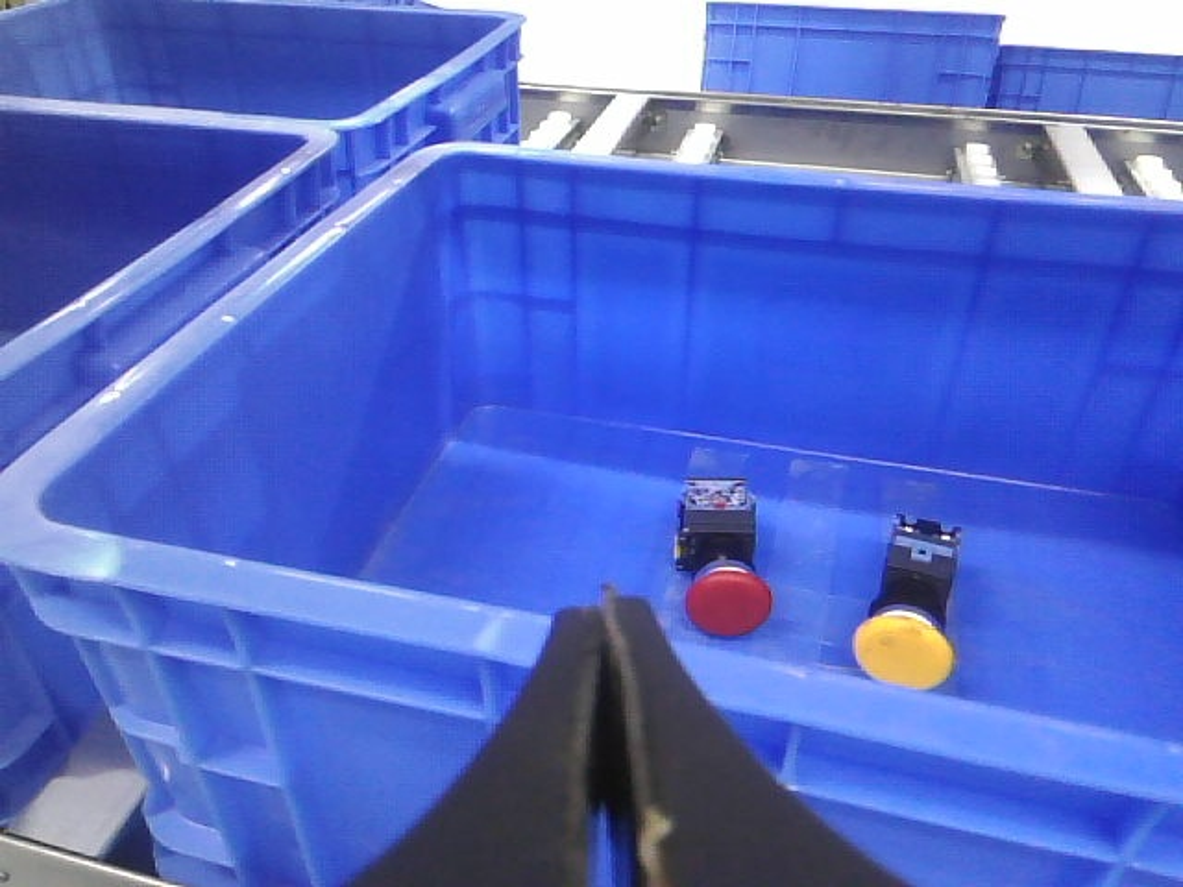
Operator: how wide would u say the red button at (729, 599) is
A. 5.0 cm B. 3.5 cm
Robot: B
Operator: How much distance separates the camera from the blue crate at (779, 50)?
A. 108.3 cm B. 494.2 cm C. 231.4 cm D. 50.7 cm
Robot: A
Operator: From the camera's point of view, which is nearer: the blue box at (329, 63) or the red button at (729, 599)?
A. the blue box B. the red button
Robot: B
